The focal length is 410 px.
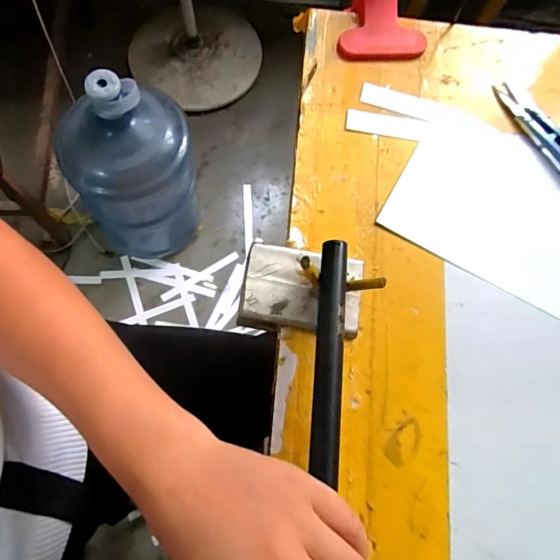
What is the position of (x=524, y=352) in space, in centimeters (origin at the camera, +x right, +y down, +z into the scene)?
(16.5, 5.0, 30.6)

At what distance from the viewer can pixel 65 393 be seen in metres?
0.227

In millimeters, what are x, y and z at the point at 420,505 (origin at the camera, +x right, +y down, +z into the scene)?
(85, 140, 264)

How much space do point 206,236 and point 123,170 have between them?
38.3 cm

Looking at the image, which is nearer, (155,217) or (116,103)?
(116,103)

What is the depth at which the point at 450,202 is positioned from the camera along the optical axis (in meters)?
0.337

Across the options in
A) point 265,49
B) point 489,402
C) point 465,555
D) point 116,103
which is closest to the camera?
point 465,555

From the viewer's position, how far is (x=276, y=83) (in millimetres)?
1213

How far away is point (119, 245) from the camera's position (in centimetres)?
102.0

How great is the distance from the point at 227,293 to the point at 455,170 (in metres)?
0.742

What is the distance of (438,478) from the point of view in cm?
27.1

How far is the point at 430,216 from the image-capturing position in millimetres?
330

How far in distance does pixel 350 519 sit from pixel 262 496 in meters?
0.049

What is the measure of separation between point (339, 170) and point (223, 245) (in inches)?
30.01

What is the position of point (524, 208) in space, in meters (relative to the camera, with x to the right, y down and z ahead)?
(0.184, -0.054, 0.345)

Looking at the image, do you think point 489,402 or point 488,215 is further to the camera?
point 488,215

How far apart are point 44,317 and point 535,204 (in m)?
0.367

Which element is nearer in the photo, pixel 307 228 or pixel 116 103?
pixel 307 228

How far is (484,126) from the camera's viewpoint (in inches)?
14.32

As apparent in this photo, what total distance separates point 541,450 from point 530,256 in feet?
0.447

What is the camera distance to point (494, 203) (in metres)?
0.342

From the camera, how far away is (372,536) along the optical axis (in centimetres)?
25.4

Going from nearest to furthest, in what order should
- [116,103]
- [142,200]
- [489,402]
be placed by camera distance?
1. [489,402]
2. [116,103]
3. [142,200]
